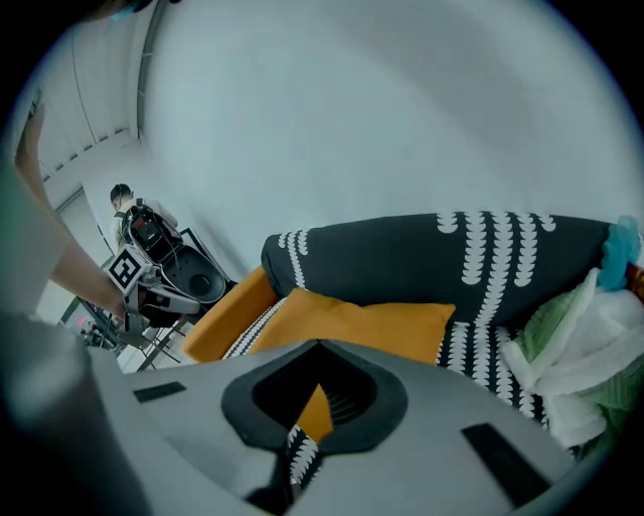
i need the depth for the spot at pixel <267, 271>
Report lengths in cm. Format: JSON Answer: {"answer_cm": 74.2}
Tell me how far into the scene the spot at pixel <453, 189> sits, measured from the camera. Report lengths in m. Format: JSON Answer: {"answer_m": 0.257}
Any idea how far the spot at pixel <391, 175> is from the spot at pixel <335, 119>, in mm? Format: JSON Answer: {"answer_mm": 199}
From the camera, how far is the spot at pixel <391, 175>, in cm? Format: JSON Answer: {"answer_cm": 31.7}
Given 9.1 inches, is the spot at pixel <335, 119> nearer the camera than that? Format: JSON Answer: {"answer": false}
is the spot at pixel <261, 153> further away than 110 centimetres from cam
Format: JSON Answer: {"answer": false}
